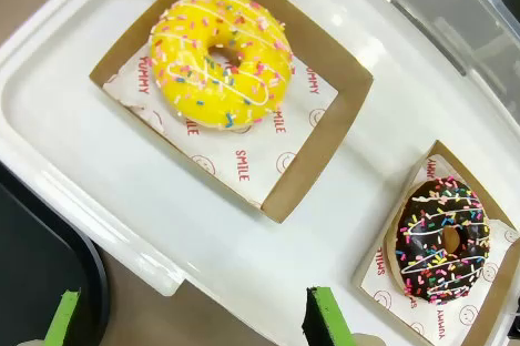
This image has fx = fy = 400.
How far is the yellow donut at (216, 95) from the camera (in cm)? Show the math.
True size ≈ 8.8 cm
Edges: (151, 60), (291, 60)
Apparent size = 291 - 151 = 140 px
Distance from the camera = focal length × true size / apparent size = 400 × 8.8 / 140 = 25.1 cm
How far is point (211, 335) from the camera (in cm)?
24.6
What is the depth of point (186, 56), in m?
0.23
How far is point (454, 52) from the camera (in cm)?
30.4
